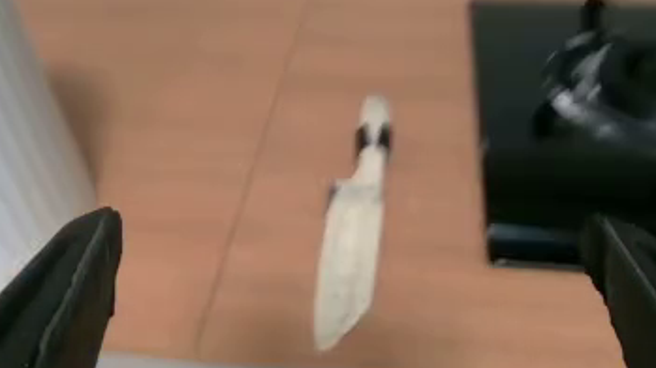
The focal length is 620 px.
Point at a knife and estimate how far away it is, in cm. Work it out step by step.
Pixel: (358, 207)
Opposite edges: (325, 220), (381, 228)
Span in pixels = √((381 − 325)² + (228 − 220)²) = 57 px
True span ≈ 4.2 cm
Depth = focal length × true span ÷ span in pixels = 620 × 4.2 ÷ 57 = 45.7 cm
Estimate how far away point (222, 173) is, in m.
0.522
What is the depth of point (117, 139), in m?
0.557
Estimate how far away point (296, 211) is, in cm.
48.8
